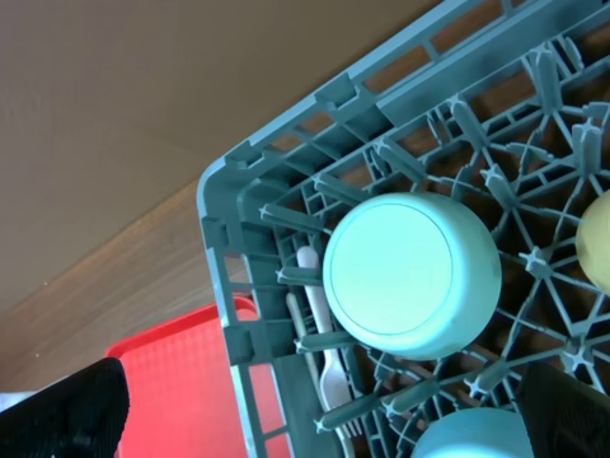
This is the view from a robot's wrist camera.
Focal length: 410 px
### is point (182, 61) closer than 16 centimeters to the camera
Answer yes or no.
no

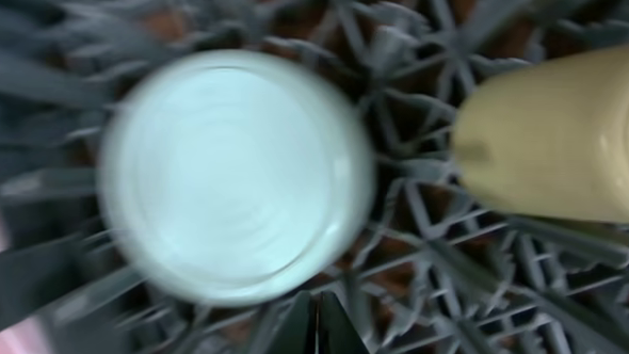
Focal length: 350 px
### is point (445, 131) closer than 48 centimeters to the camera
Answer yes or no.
yes

